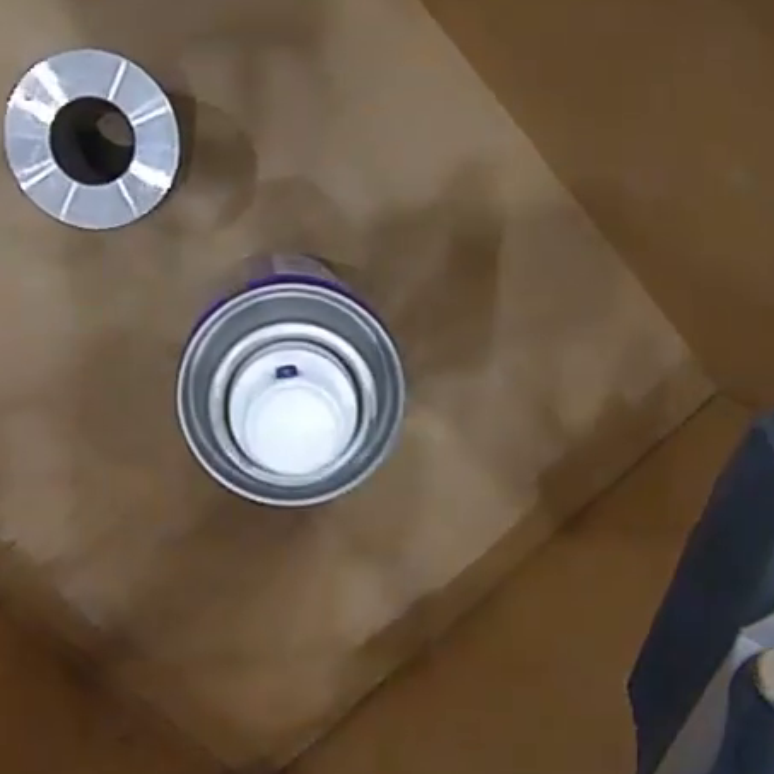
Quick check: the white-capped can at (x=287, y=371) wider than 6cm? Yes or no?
No
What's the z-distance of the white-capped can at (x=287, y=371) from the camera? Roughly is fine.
14cm
